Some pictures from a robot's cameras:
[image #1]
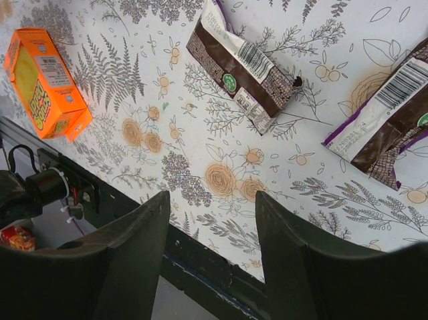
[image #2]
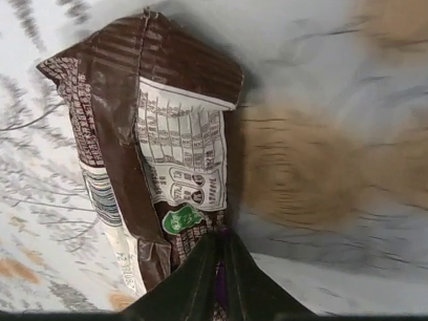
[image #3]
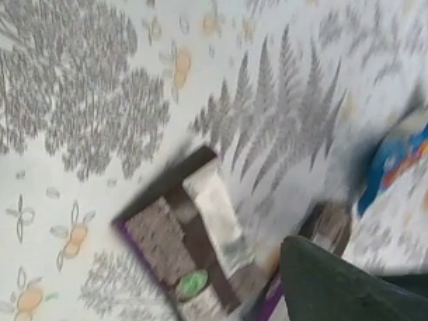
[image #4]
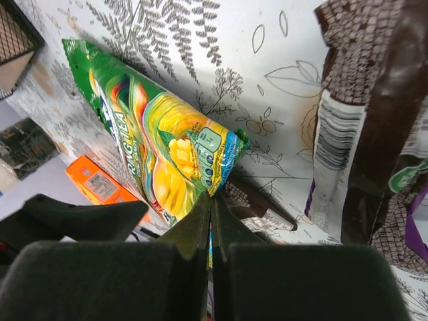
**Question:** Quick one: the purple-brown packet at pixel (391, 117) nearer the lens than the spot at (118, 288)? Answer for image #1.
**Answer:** No

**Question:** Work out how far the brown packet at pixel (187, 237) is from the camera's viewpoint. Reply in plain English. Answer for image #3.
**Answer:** Roughly 28.0 cm from the viewpoint.

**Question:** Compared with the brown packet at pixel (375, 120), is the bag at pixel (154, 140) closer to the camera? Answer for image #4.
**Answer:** No

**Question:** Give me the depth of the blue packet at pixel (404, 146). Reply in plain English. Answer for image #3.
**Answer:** Depth: 44.5 cm.

